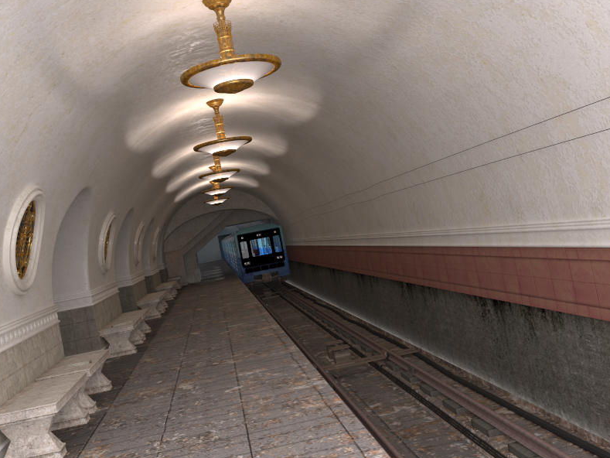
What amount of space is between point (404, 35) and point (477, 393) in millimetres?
5024

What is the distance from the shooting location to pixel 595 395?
6.98m

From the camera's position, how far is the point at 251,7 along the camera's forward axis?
715cm

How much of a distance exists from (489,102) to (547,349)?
287 cm

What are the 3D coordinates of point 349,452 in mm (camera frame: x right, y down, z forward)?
(311, 1582, 4906)

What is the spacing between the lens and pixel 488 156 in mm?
7817

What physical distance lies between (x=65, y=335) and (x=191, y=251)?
831 inches

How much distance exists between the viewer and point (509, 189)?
7.66 meters

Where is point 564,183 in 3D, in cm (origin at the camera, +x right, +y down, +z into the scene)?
(242, -42, 651)

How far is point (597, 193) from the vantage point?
6043mm

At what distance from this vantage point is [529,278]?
25.3 feet

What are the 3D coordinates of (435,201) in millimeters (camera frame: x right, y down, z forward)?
(1902, -402, 10095)

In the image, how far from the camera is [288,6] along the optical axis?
7.15 m

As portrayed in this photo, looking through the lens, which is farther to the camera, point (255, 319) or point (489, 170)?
point (255, 319)

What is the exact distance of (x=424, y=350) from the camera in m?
12.7

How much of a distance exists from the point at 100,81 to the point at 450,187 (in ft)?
15.5

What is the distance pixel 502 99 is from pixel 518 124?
29 cm

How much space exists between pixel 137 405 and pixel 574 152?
527 cm

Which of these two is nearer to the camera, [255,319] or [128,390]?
[128,390]

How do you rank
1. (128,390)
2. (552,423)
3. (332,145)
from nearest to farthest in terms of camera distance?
(552,423) → (128,390) → (332,145)

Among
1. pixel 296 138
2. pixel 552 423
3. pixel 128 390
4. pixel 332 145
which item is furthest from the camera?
pixel 296 138

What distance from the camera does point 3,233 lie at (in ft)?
22.6

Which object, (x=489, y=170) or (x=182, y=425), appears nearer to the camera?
(x=182, y=425)
